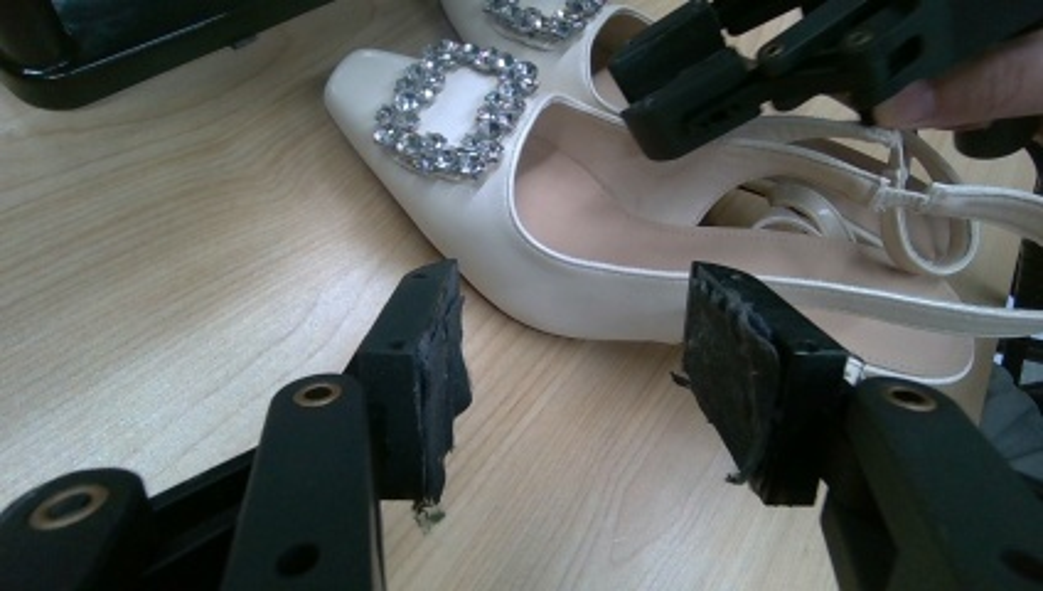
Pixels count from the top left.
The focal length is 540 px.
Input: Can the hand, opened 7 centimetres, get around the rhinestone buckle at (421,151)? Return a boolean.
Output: true
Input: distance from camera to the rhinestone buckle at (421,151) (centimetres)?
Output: 17 centimetres
